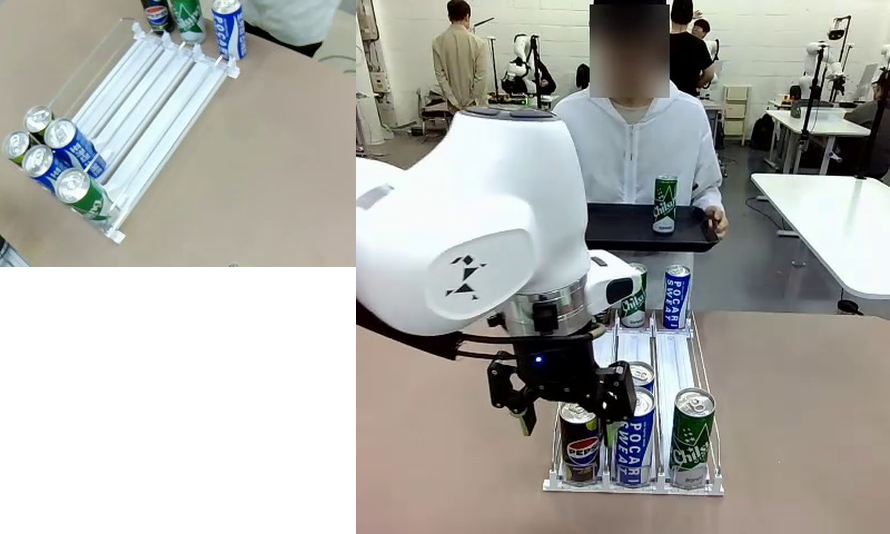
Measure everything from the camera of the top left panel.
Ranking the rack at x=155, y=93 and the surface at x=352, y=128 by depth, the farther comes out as the rack at x=155, y=93.
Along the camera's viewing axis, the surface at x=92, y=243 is 62.0cm out.
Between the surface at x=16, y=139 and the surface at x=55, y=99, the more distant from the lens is the surface at x=55, y=99.
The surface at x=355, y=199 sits 57.2cm from the camera.
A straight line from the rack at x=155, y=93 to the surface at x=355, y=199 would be 40.1cm long.
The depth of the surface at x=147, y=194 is 64.3cm.
